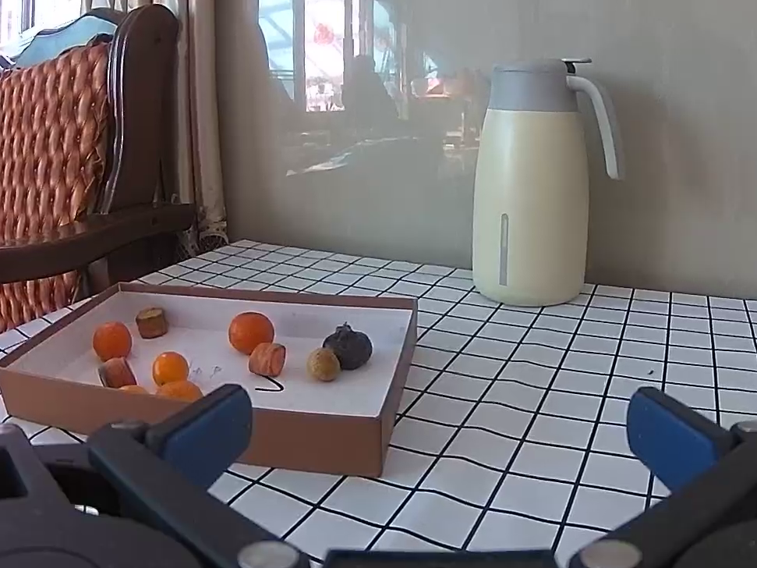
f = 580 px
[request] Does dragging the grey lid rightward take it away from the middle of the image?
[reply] Yes
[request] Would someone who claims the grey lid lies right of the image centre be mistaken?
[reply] No
